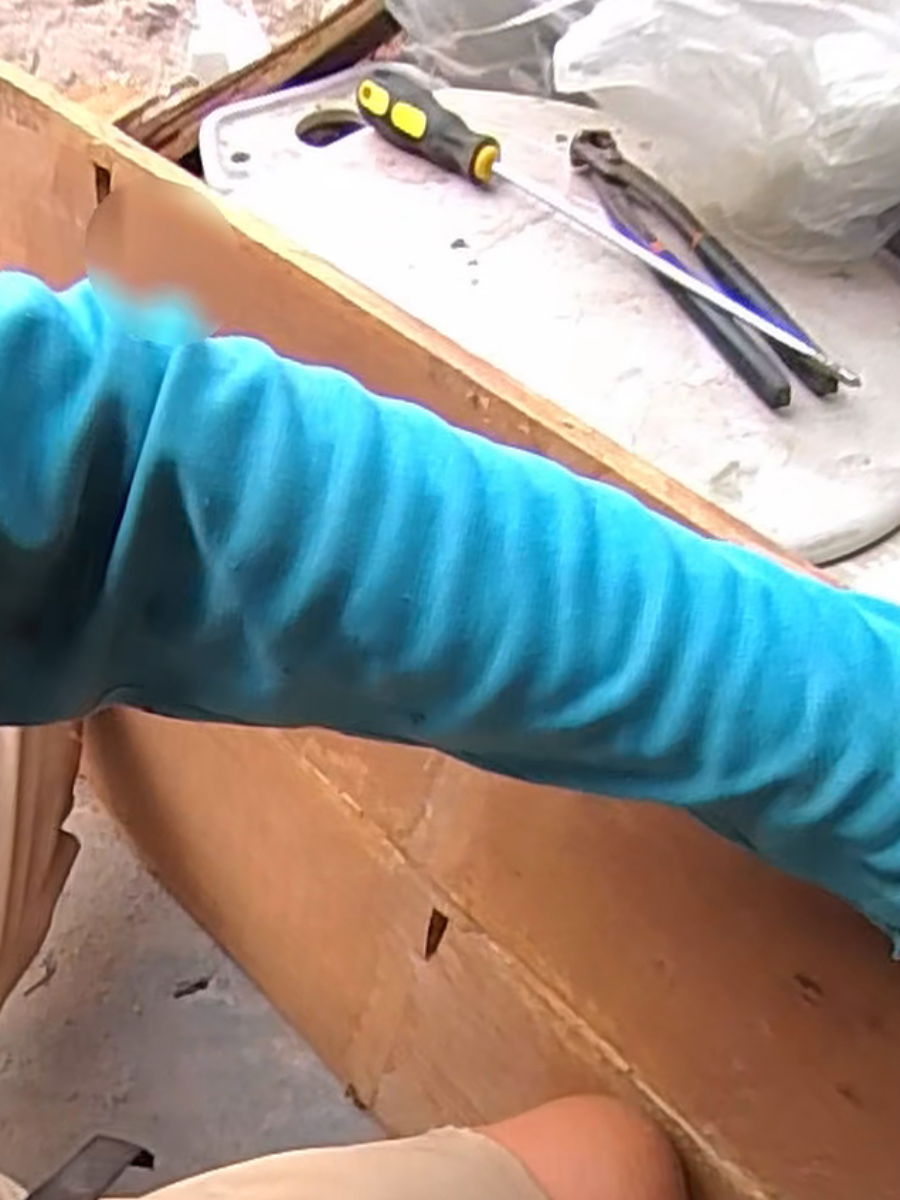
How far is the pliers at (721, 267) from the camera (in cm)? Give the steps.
Edge pixels: (574, 134), (821, 398)
Actual size across the view: about 18.6 cm
Size in pixels = sqrt((821 - 574)^2 + (398 - 134)^2) = 362 px
Focal length: about 1000 px
Depth = focal length * actual size / size in pixels = 1000 * 18.6 / 362 = 51.4 cm
